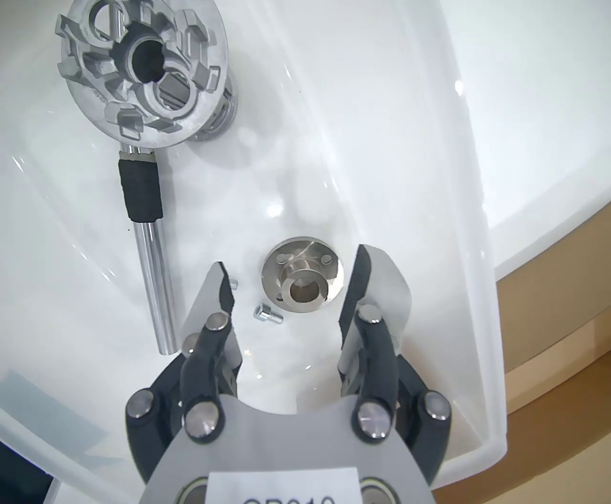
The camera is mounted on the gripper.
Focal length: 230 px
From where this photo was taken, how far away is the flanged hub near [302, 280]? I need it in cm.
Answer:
Maybe 16.3 centimetres.
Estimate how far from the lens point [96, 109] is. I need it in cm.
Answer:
Close to 7.9 centimetres.
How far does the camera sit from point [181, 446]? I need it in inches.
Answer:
Looks like 2.0 inches.
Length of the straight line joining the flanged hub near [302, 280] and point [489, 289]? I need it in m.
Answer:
Around 0.157 metres.
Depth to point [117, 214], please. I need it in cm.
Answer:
Depth: 15.2 centimetres.
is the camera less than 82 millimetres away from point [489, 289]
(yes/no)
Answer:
no
